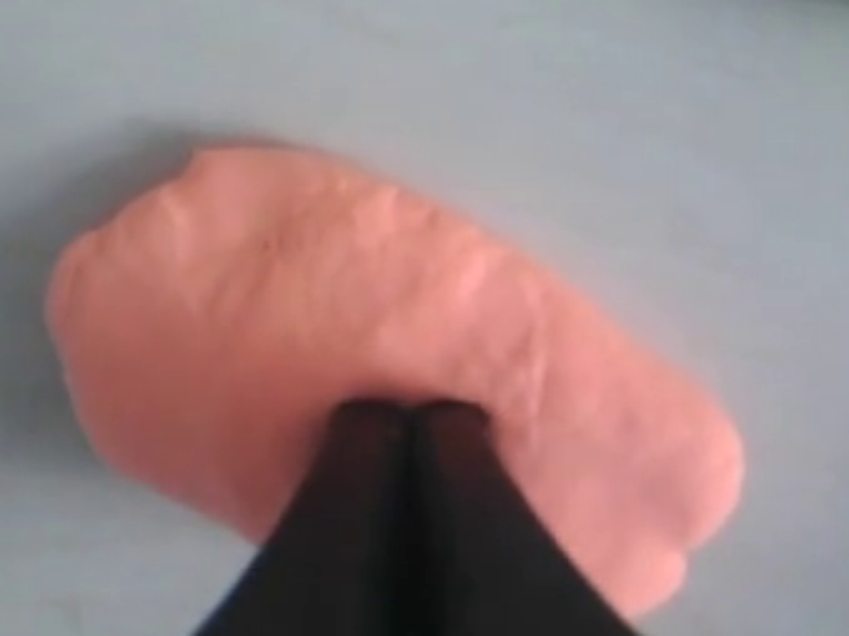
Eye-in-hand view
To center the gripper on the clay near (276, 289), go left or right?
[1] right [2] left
[2] left

